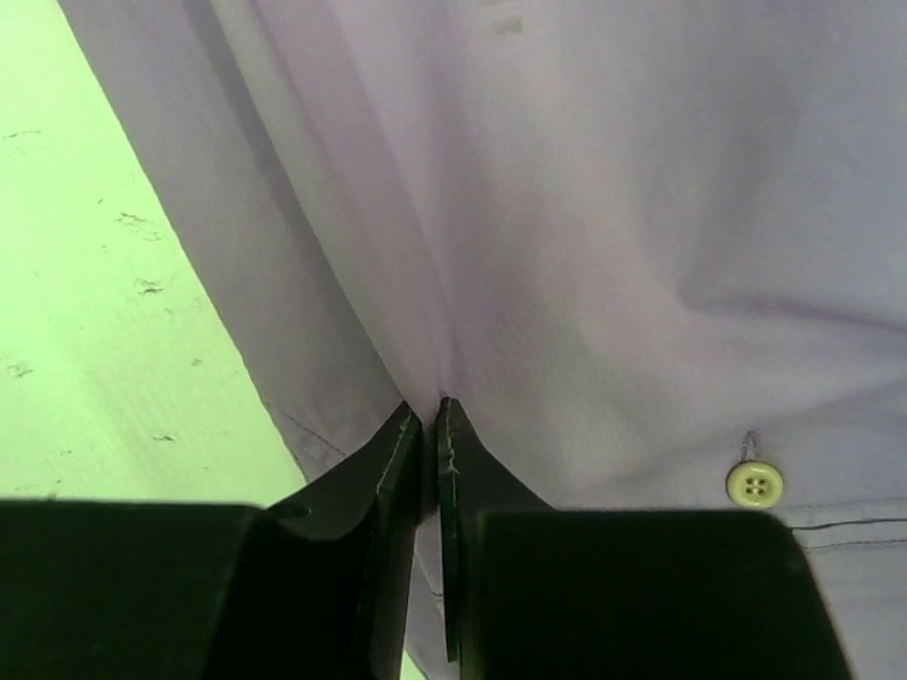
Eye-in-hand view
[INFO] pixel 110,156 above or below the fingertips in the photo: above
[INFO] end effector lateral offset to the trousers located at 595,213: 44 millimeters right
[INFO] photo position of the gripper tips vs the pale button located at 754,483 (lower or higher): higher
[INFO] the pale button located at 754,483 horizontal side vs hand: right
